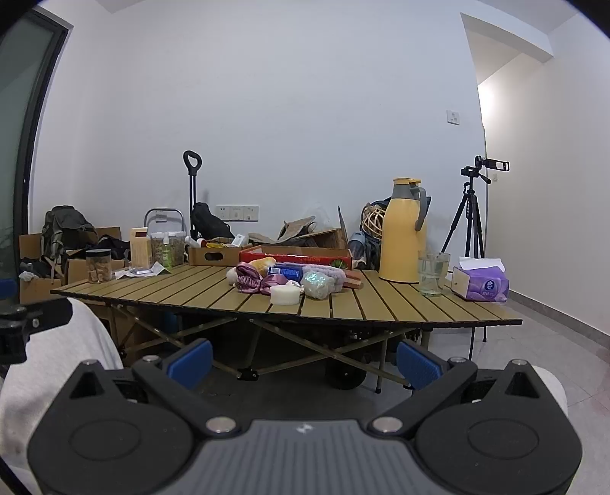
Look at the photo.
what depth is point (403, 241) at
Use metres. 0.772 metres, roughly.
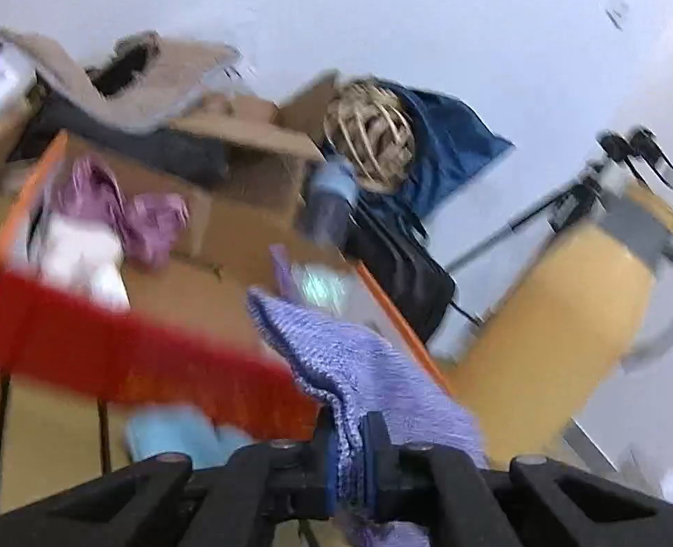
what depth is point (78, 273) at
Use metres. 0.318 metres, roughly.
